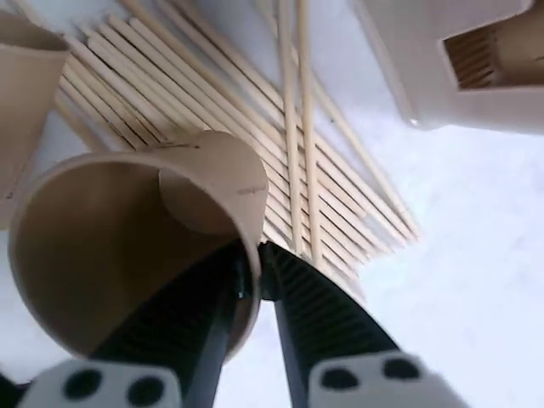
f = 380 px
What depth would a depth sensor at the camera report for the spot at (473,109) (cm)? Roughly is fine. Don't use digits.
sixteen centimetres
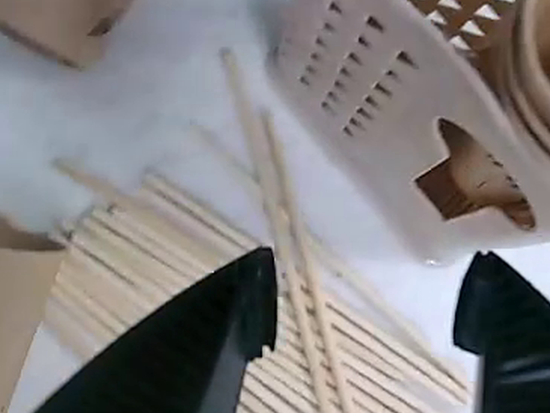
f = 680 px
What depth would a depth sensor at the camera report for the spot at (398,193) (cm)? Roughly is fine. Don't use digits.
thirty-two centimetres
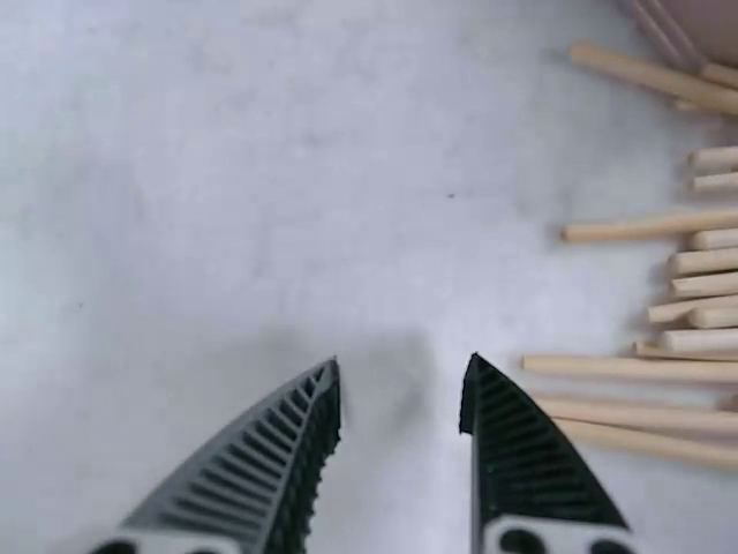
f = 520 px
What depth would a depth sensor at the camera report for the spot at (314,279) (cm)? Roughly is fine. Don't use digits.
fourteen centimetres
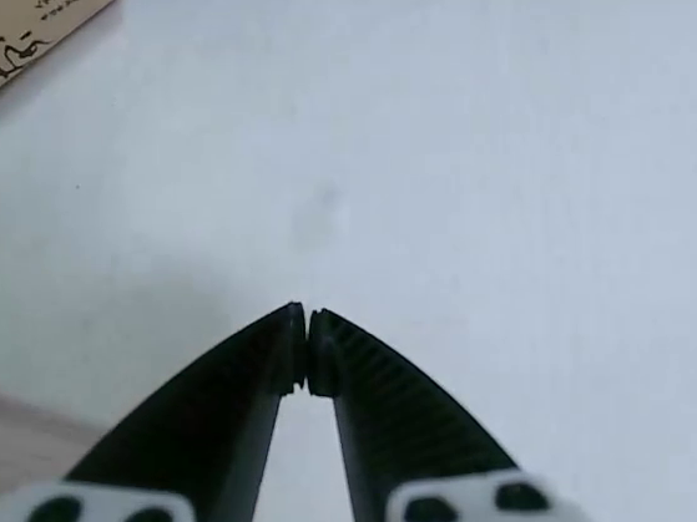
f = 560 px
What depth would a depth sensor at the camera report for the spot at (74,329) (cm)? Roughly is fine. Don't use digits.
nineteen centimetres
